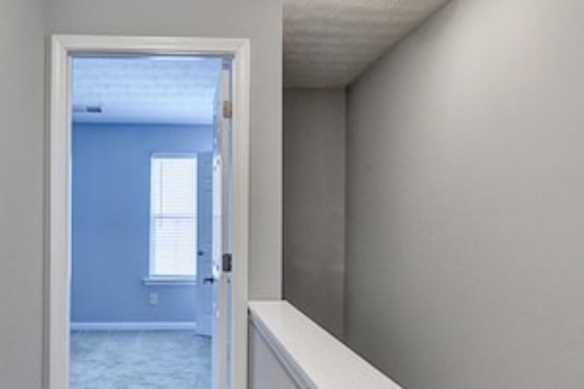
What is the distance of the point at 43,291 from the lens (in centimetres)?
221

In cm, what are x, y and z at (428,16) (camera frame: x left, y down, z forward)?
(-77, -103, 334)

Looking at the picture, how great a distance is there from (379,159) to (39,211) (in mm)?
2609

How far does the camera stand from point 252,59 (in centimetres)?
250

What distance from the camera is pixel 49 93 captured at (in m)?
2.28

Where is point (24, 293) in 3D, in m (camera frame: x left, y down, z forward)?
(1.07, 0.39, 1.98)

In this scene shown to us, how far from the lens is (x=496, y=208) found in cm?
258

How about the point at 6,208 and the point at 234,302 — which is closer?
the point at 6,208

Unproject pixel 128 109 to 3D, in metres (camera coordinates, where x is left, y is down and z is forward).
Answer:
(1.83, -0.93, 5.80)

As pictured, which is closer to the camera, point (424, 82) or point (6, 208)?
point (6, 208)

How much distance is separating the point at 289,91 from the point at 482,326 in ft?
9.90

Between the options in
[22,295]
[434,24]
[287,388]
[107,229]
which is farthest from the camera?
[107,229]

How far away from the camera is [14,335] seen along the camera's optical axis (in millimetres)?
1854

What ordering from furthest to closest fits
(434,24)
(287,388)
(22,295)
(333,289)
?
(333,289) > (434,24) > (22,295) > (287,388)

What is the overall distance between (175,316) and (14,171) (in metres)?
4.85

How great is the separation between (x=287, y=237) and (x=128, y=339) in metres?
2.35

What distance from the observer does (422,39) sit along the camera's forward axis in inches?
135

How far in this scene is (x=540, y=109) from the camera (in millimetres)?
2312

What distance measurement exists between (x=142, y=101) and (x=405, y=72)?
2928mm

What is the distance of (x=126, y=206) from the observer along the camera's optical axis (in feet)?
21.0

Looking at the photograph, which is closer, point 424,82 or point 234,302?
point 234,302

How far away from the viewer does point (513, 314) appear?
239 centimetres

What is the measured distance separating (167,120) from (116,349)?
8.99ft
